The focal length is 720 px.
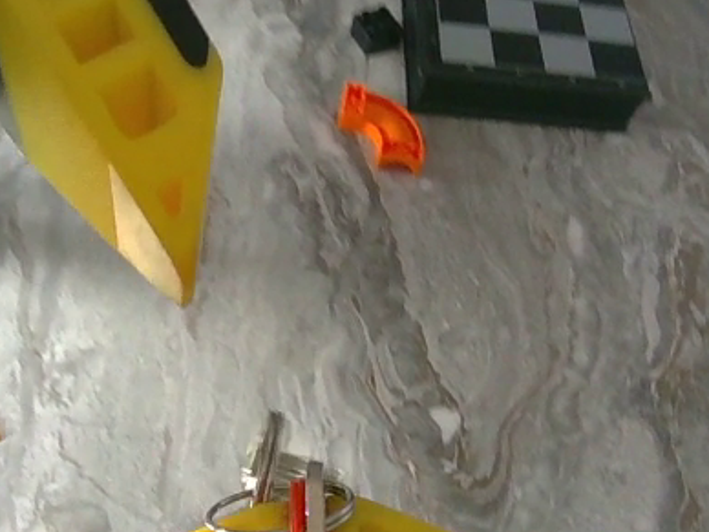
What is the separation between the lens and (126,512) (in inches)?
15.06

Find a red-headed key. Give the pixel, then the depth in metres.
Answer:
(307, 531), 0.077 metres

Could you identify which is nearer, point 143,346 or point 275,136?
point 143,346

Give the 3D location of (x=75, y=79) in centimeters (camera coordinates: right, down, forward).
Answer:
(-4.2, -2.8, 10.4)

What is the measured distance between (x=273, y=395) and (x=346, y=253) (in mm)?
114

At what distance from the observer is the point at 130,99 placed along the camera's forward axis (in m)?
0.112

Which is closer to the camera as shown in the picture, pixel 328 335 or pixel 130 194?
pixel 130 194

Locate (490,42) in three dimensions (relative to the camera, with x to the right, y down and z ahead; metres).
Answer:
(0.104, -0.172, 0.560)

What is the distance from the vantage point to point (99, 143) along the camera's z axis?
105mm

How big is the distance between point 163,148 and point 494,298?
404mm

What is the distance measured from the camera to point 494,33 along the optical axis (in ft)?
1.856

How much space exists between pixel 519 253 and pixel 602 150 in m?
0.130

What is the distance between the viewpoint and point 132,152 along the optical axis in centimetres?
10.7

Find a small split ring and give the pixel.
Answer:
(264, 520)

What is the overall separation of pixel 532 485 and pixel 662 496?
0.080 meters

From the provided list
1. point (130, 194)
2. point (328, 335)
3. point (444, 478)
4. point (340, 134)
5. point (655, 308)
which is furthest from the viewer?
point (340, 134)

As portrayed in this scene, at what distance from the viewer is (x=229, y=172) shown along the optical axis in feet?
1.669

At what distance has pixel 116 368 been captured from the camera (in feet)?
1.386

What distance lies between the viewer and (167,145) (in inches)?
4.32
